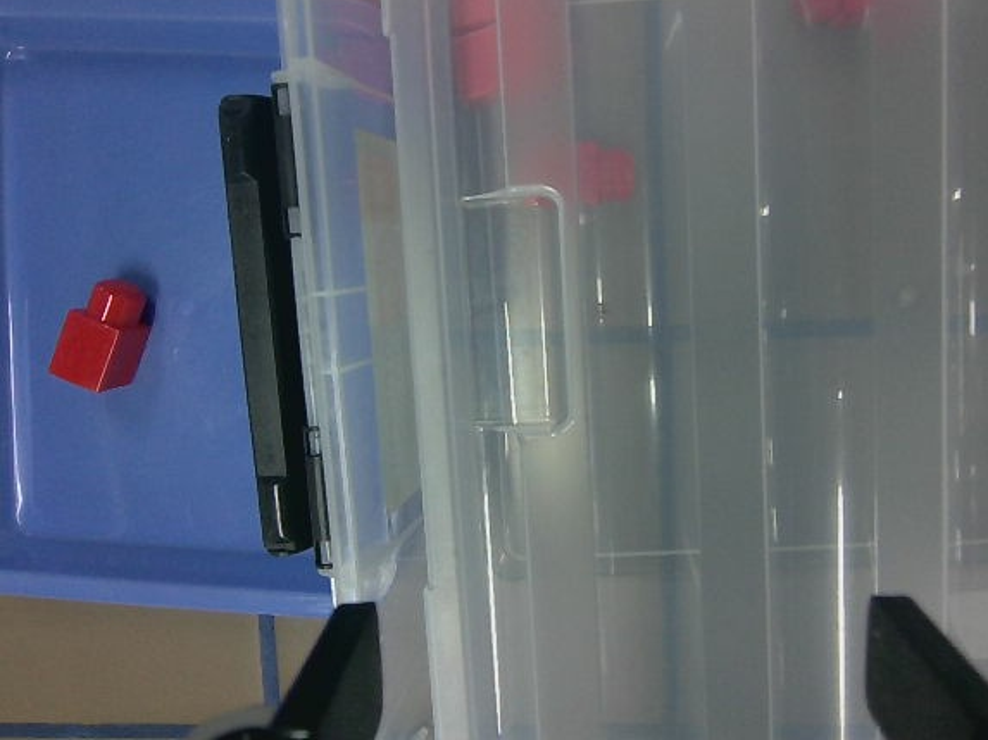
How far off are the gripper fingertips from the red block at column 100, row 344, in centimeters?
37 cm
